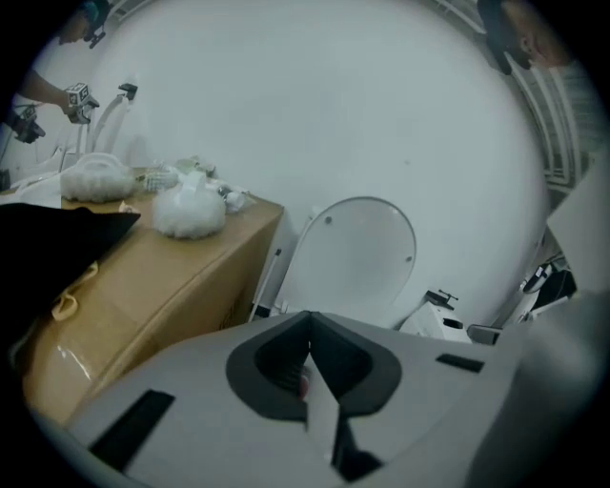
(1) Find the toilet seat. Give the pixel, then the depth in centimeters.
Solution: [357, 256], 37.6 cm
